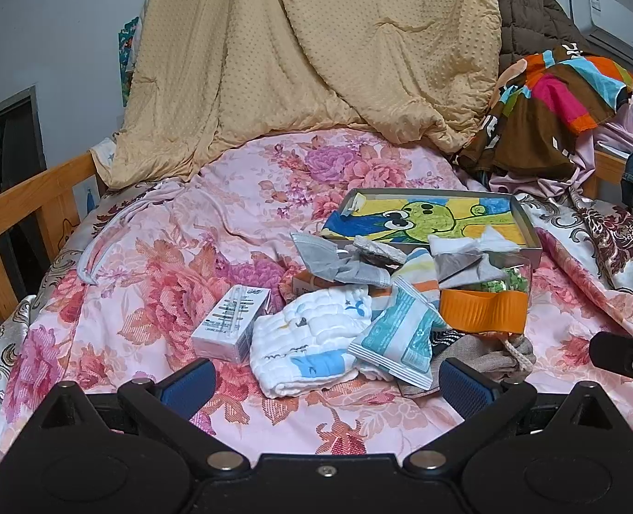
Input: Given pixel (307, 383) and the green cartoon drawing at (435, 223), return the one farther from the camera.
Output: green cartoon drawing at (435, 223)
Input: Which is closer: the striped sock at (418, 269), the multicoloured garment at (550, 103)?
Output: striped sock
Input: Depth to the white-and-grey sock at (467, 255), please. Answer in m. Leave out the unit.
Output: 0.374
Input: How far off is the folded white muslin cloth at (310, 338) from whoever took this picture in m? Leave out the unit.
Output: 0.304
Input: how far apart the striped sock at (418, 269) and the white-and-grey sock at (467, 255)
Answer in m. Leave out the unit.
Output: 0.063
